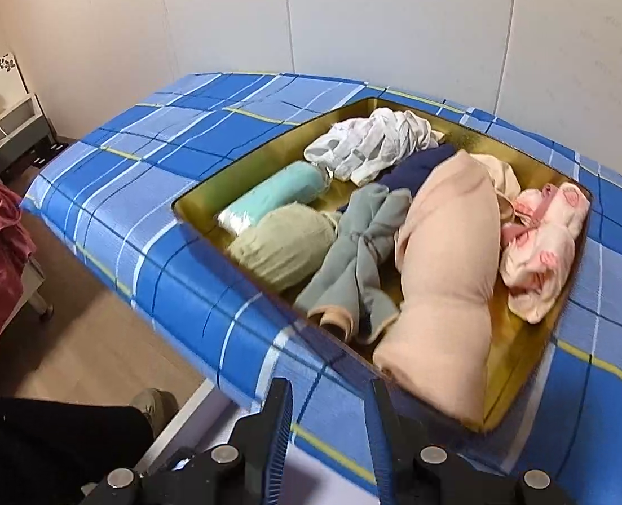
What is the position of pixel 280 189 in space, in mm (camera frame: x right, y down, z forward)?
(-27, -57, 309)

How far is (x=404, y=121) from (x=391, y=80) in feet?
0.887

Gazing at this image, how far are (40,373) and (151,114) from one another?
2.370ft

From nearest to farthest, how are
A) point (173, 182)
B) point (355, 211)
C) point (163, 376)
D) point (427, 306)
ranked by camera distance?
point (427, 306) → point (355, 211) → point (173, 182) → point (163, 376)

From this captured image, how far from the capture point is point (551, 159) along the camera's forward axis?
1.247 feet

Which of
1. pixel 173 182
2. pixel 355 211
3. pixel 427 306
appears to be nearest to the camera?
pixel 427 306

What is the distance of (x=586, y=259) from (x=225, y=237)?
0.355 metres

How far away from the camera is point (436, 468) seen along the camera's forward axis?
6.6 centimetres

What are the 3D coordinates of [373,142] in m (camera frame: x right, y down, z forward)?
(0.060, -0.109, 0.328)

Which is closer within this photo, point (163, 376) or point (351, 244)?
point (351, 244)

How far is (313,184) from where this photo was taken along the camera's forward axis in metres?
0.324

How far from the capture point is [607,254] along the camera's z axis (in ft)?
0.909

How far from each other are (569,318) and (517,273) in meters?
0.097

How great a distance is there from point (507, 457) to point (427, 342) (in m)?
0.107

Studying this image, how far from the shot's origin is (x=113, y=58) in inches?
37.51

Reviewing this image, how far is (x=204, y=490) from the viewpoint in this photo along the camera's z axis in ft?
0.189

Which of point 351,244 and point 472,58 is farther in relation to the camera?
point 472,58

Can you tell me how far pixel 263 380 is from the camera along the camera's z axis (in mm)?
240

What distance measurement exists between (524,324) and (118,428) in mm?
522

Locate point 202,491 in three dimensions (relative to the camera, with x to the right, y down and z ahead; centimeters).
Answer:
(-2.3, 4.8, 5.7)

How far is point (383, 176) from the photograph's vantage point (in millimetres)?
310

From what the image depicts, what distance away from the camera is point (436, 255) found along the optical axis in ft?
0.636

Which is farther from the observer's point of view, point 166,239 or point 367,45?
point 367,45
